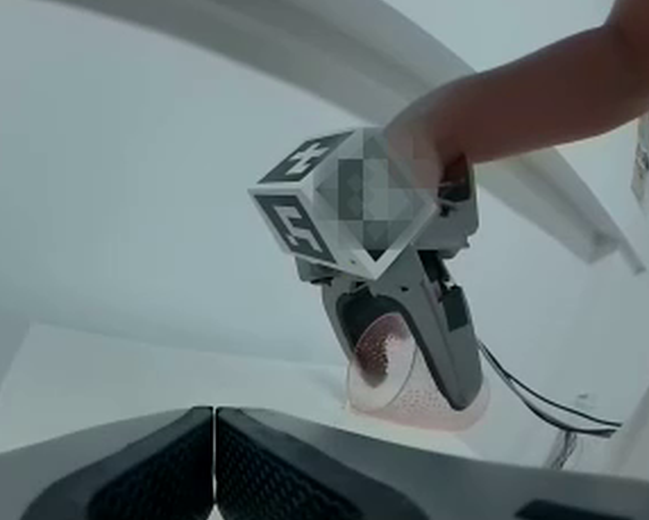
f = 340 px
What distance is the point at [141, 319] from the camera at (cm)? 62.5 cm
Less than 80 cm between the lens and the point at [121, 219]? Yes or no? yes
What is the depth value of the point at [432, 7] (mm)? 639 mm
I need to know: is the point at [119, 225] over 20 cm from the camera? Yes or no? yes
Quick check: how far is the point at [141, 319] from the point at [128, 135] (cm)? 37.3 cm
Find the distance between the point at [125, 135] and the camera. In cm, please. 53.1 cm
